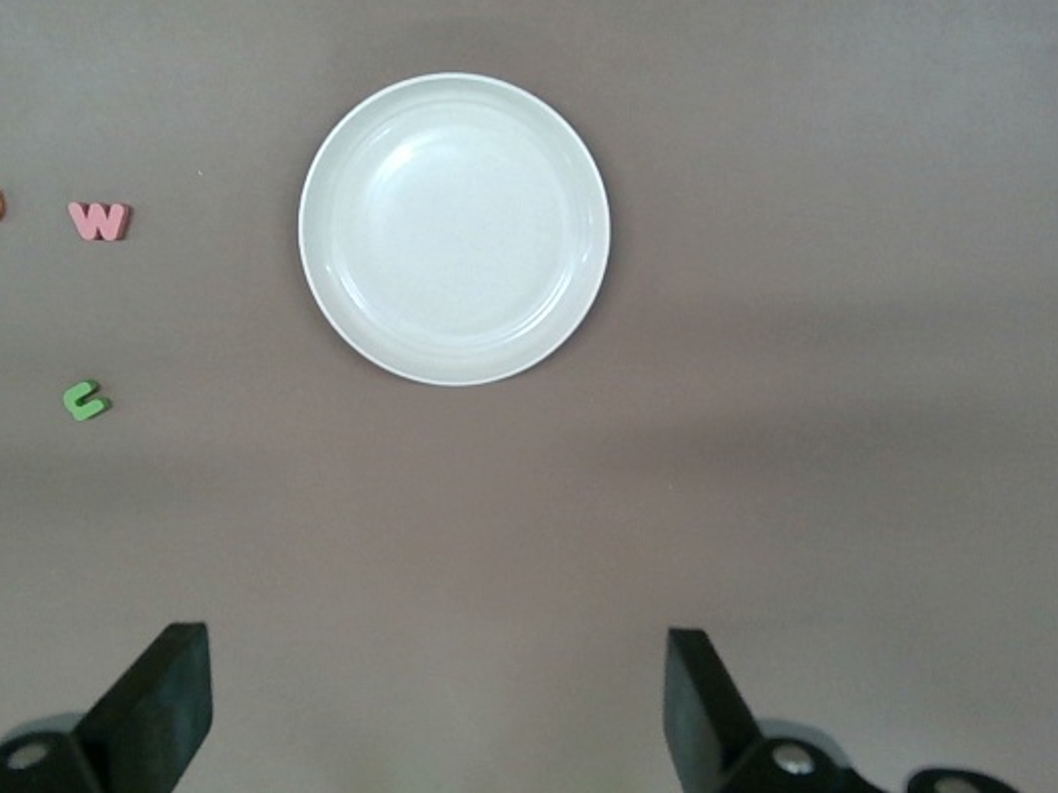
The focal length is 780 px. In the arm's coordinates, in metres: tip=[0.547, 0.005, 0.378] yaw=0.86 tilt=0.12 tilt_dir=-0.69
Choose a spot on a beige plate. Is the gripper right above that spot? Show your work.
Beige plate: pixel (453, 229)
Where the gripper would land: (472, 324)
Error right in the picture ≈ -0.012 m
Error up in the picture ≈ 0.065 m
Picture right, in the arm's axes = (cos(yaw), sin(yaw)) = (cos(0.86), sin(0.86)) = (0.652, 0.758)
Picture up, in the arm's axes = (-sin(yaw), cos(yaw)) = (-0.758, 0.652)
Move = error right × picture right + error up × picture up = -0.012 × (0.652, 0.758) + 0.065 × (-0.758, 0.652) = (-0.057, 0.033) m
Goal = tip + move = (0.547, 0.005) + (-0.057, 0.033) = (0.490, 0.038) m
Length of the move = √((-0.057)² + 0.033²) = 0.066 m
Lined up (within 0.02 m)? 0.066 ≥ 0.02, so no
